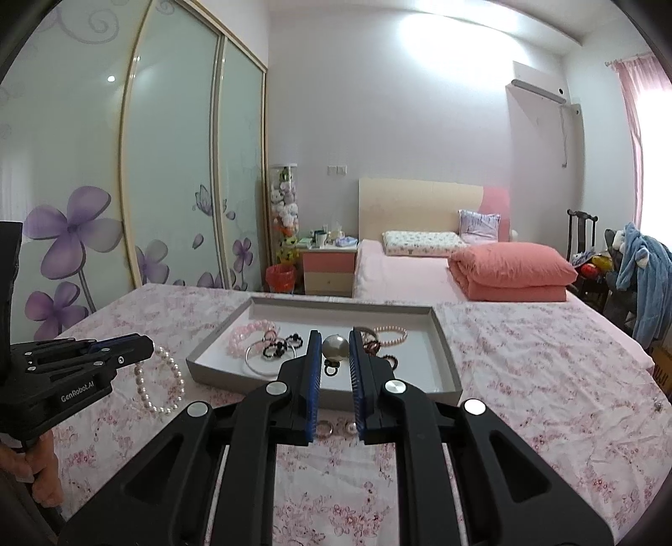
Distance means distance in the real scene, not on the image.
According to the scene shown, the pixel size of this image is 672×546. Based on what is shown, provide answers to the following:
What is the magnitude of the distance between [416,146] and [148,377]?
2.448 m

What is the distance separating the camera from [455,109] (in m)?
1.913

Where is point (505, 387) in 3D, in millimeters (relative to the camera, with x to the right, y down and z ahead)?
(219, 147, 256)

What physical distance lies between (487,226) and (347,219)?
51.55 inches

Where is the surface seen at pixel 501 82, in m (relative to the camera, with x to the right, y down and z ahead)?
(1.720, -1.974, 1.703)

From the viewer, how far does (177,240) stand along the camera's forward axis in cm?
122.8

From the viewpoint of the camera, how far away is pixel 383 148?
213.3 centimetres

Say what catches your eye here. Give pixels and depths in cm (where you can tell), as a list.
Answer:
- tray [444,360]: 30.4 cm
- bracelet [161,382]
- large pearl earring [334,348]: 11.8 cm

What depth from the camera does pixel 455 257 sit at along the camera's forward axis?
1517mm

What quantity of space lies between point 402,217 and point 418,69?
1.528 meters

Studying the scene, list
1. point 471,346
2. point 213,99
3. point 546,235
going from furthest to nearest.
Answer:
point 546,235 → point 213,99 → point 471,346

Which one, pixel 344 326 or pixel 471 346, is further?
pixel 344 326

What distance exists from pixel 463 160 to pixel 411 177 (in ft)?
1.833

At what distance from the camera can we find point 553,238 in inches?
82.91

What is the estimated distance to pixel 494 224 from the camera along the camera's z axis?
2031mm

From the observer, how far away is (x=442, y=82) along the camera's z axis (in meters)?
1.840

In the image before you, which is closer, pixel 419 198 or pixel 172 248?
pixel 172 248

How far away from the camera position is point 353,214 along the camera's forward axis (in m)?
2.352
